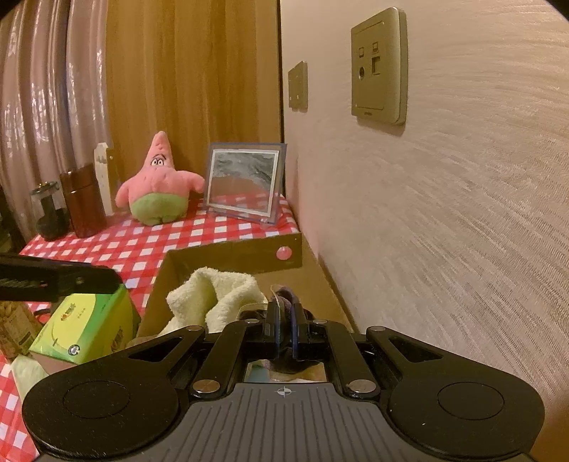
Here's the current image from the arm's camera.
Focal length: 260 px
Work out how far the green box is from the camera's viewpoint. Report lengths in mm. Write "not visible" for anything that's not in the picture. 215 millimeters
